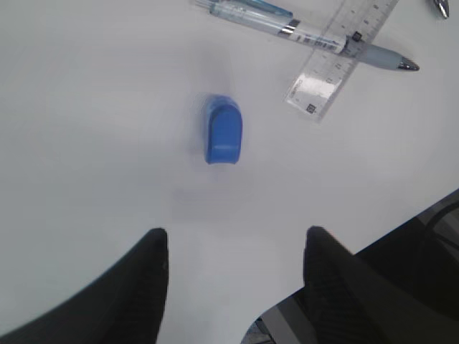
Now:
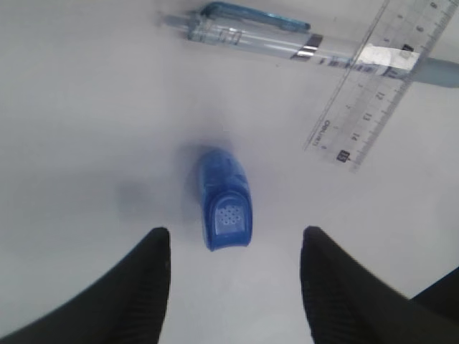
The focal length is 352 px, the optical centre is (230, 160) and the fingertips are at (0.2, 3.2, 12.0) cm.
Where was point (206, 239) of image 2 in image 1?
[207, 153]
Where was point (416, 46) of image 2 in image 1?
[363, 34]
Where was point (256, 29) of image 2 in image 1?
[255, 10]
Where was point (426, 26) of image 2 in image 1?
[370, 20]
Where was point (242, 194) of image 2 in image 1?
[236, 113]
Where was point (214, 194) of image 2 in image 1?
[216, 111]
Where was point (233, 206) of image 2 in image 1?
[228, 121]
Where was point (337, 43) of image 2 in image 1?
[309, 26]
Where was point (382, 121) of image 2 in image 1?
[340, 85]
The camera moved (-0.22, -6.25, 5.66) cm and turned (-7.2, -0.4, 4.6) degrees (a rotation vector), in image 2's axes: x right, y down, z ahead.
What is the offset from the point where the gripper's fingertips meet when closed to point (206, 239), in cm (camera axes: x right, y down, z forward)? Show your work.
Match in image 1: (207, 153)
Lens distortion: small
Corrected for the turn = (207, 153) rotated by (7.2, 0.4, -4.6) degrees = (207, 110)
Disparity in y = 110 - 239 = -129 px
Pixels from centre = 110 - 160 = -50 px
Depth = (focal length * move down - pixels from centre * move ahead) / disparity = (352 * (-6.25) - (-50) * 5.66) / (-129) = (-2200 - (-283)) / (-129) = -1917 / (-129) = 14.9 cm
Right of the camera = (x - centre x) * depth / focal length = (206 - 230) * 14.9 / 352 = -1.0 cm
Down from the camera = (y - centre y) * depth / focal length = (239 - 160) * 14.9 / 352 = 3.3 cm
Offset = (right, down, depth) - fingertips = (-1.0, 3.3, 14.9) - (0.2, 3.2, 12.0) = (-1.2, 0.1, 2.9) cm
Between the fingers? no
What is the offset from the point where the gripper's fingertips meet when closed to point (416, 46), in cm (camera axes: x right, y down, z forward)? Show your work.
Match in image 1: (363, 34)
Lens distortion: small
Corrected for the turn = (363, 34) rotated by (7.2, 0.4, -4.6) degrees = (361, -30)
Disparity in y = -30 - 46 = -76 px
Pixels from centre = -30 - 160 = -190 px
Depth = (focal length * move down - pixels from centre * move ahead) / disparity = (352 * (-6.25) - (-190) * 5.66) / (-76) = (-2200 - (-1075.4)) / (-76) = -1124.6 / (-76) = 14.8 cm
Right of the camera = (x - centre x) * depth / focal length = (416 - 230) * 14.8 / 352 = 7.8 cm
Down from the camera = (y - centre y) * depth / focal length = (46 - 160) * 14.8 / 352 = -4.8 cm
Offset = (right, down, depth) - fingertips = (7.8, -4.8, 14.8) - (0.2, 3.2, 12.0) = (7.6, -8.0, 2.8) cm
Between the fingers? no
